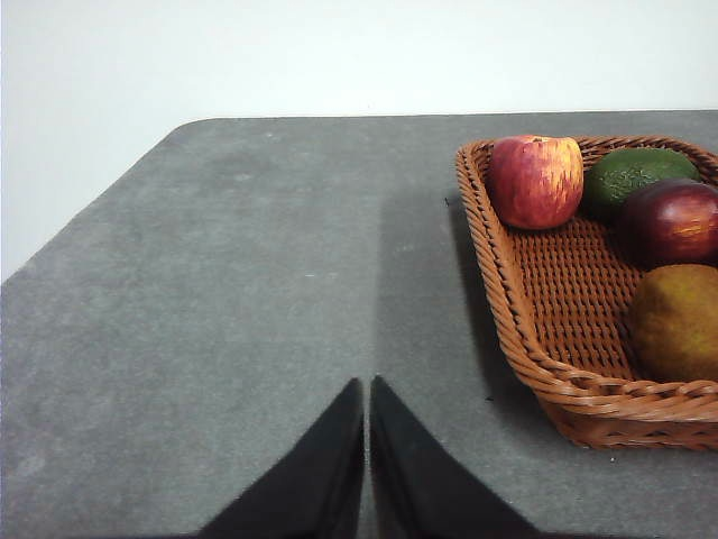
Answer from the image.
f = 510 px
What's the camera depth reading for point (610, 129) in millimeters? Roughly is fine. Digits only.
626
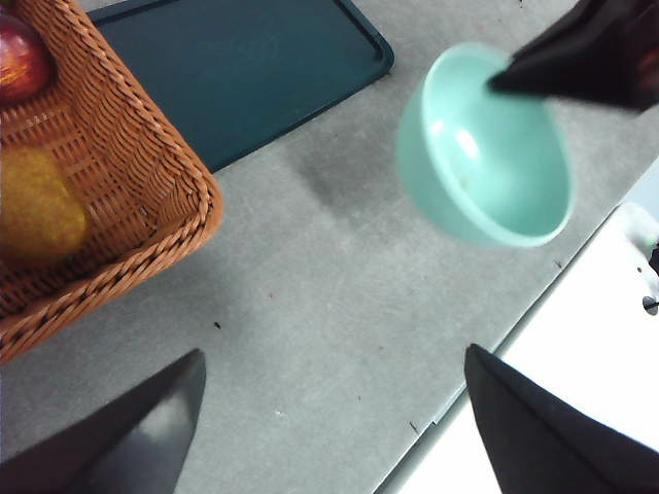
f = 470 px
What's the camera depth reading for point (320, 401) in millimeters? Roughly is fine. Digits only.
324
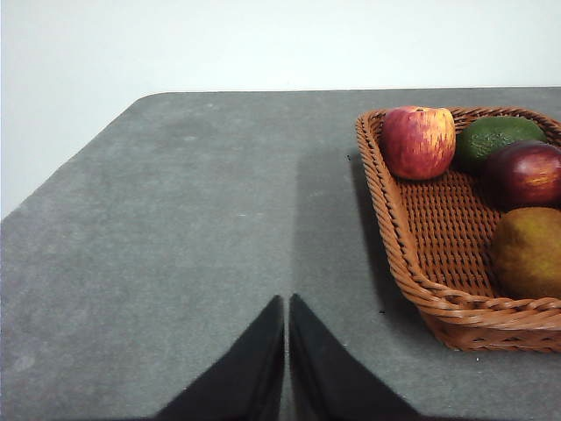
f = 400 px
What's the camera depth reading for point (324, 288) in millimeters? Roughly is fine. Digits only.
290
